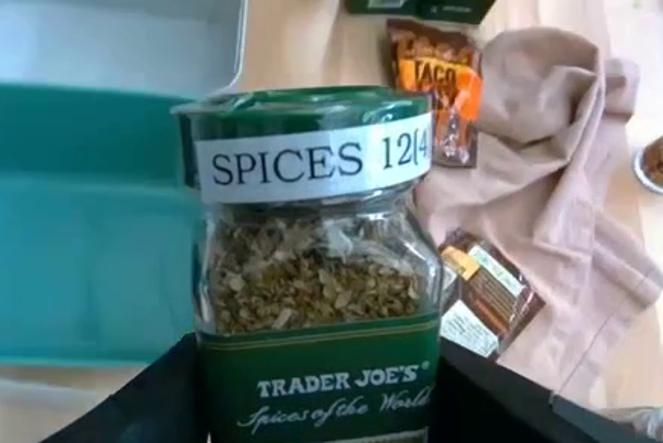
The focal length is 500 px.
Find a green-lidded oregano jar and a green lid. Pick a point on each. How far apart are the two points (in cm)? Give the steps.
Green-lidded oregano jar: pixel (318, 265), depth ~ 8.0 cm
Green lid: pixel (307, 108), depth ~ 7.1 cm
Gap across the image ~ 2.3 cm
Depth gap = 8.0 - 7.1 = 0.9 cm
Straight-line distance = sqrt(gap across the image**2 + depth gap**2) = sqrt(2.3**2 + 0.9**2) = 2.5 cm
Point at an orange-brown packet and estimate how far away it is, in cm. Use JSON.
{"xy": [434, 52], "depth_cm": 38.5}
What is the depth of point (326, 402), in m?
0.08
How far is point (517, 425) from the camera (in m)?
0.07
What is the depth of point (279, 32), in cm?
39.2
